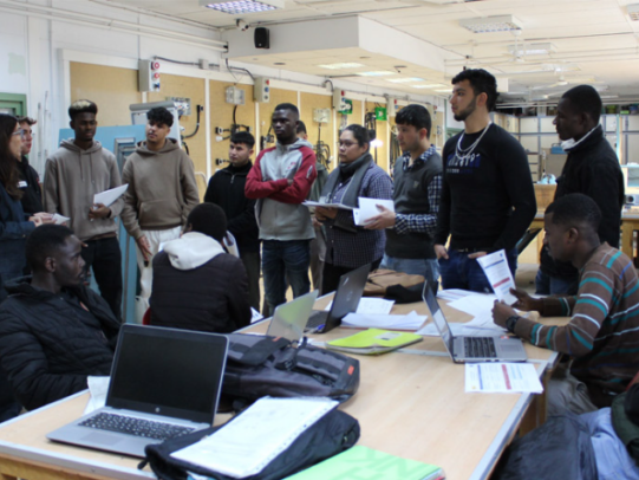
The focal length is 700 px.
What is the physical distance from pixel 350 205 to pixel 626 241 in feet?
9.33

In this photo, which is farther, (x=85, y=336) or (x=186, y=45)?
(x=186, y=45)

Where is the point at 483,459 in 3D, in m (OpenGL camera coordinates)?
(0.37, -0.49, -1.59)

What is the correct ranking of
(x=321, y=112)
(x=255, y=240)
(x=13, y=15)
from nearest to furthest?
(x=255, y=240) → (x=13, y=15) → (x=321, y=112)

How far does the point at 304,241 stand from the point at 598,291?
218cm

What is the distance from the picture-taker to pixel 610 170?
3.08 m

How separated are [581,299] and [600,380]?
329 mm

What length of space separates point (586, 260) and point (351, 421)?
1263 millimetres

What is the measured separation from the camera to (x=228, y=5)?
6764 mm

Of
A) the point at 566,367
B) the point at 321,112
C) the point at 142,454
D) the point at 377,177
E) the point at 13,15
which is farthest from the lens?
the point at 321,112

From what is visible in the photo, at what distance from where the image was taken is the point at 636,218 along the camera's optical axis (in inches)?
212

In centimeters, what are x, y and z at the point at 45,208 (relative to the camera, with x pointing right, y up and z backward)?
(-171, 20, -439)

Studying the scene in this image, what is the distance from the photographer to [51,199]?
438 cm

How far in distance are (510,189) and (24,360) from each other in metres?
2.18

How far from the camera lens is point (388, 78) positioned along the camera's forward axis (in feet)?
37.9

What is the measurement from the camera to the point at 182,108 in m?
7.58

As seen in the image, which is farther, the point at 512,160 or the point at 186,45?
the point at 186,45

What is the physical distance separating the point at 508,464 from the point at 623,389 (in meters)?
0.88

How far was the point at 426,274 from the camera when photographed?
12.6ft

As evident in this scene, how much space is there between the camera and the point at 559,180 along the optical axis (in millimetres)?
3343

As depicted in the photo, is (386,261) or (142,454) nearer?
(142,454)

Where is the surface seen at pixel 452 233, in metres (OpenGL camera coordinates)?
(0.65, 0.03, -3.44)

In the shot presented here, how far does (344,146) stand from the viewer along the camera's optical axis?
13.2 feet
